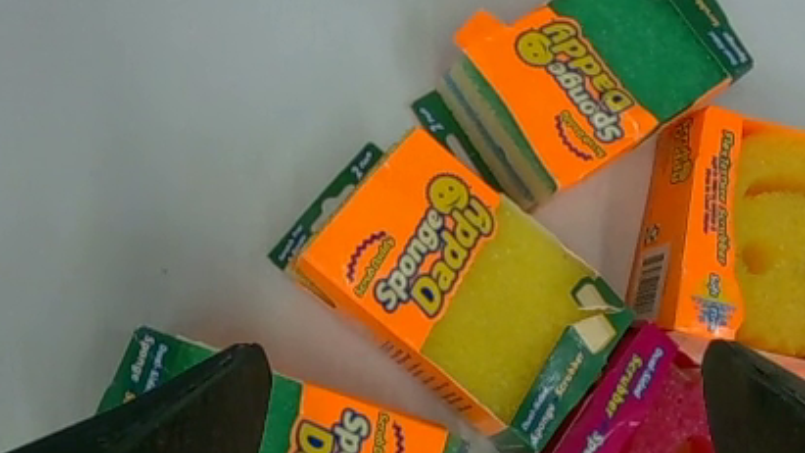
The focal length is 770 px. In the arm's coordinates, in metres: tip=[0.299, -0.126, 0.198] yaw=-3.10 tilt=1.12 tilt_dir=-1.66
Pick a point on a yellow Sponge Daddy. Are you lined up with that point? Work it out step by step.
Yellow Sponge Daddy: pixel (459, 283)
Where the gripper would land if it went straight down: (393, 400)
Error right in the image ≈ 0.024 m
Error up in the image ≈ 0.044 m
Image right, in the arm's axes = (cos(yaw), sin(yaw)) = (cos(-3.10), sin(-3.10)) = (-0.999, -0.042)
Image up, in the arm's axes = (-sin(yaw), cos(yaw)) = (0.042, -0.999)
Move = error right × image right + error up × image up = 0.024 × (-0.999, -0.042) + 0.044 × (0.042, -0.999) = (-0.022, -0.045) m
New position = tip + move = (0.299, -0.126) + (-0.022, -0.045) = (0.277, -0.171) m
Length of the move = √((-0.022)² + (-0.045)²) = 0.050 m
Lined up (within 0.02 m)? 0.050 ≥ 0.02, so no
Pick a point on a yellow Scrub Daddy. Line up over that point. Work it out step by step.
Yellow Scrub Daddy: pixel (802, 242)
Where the gripper would land if it went straight down: (393, 400)
Error right in the image ≈ 0.180 m
Error up in the image ≈ 0.071 m
Image right, in the arm's axes = (cos(yaw), sin(yaw)) = (cos(-3.10), sin(-3.10)) = (-0.999, -0.042)
Image up, in the arm's axes = (-sin(yaw), cos(yaw)) = (0.042, -0.999)
Move = error right × image right + error up × image up = 0.180 × (-0.999, -0.042) + 0.071 × (0.042, -0.999) = (-0.177, -0.078) m
New position = tip + move = (0.299, -0.126) + (-0.177, -0.078) = (0.122, -0.204) m
Length of the move = √((-0.177)² + (-0.078)²) = 0.193 m
Lined up before the move (within 0.02 m)? 0.193 ≥ 0.02, so no
